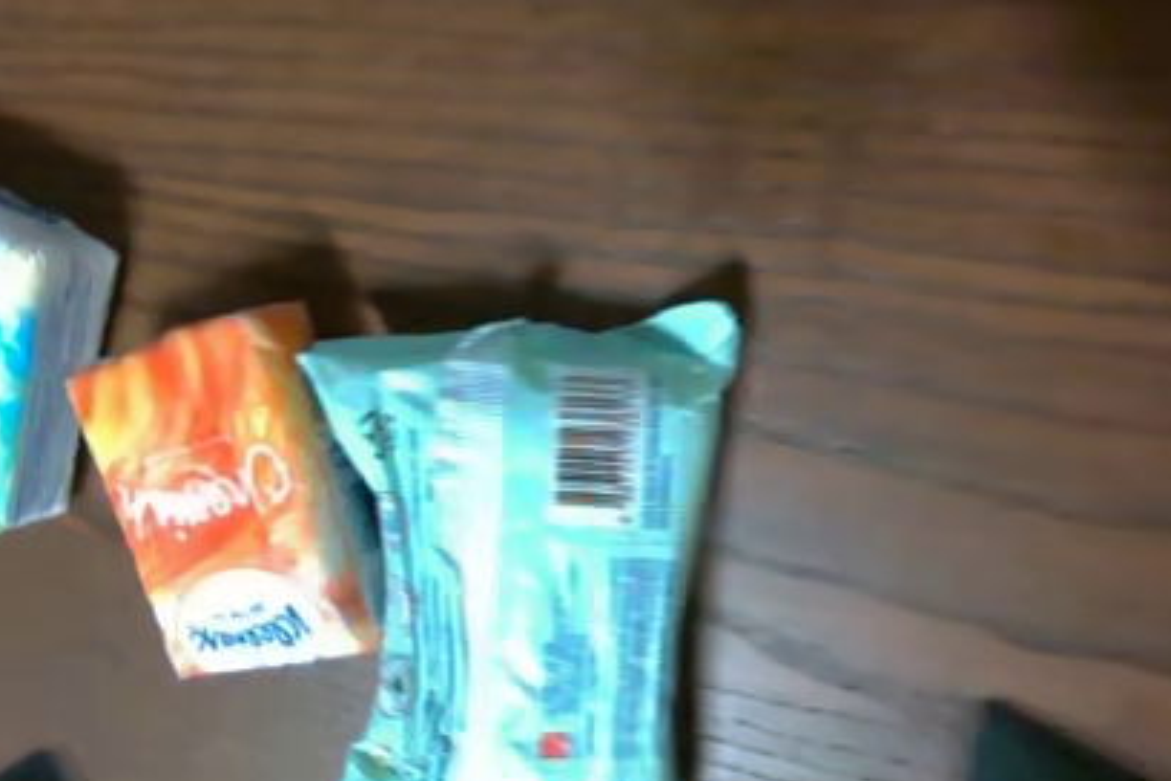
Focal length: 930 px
<question>With x set to the packet at pixel 193,409's center column, would img[:, :x] contain the teal wipes pack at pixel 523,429's center?</question>
<answer>no</answer>
<question>If a tool sweeps the teal wipes pack leftward in the camera image, does the teal wipes pack get closer to the packet at pixel 193,409?</question>
<answer>yes</answer>
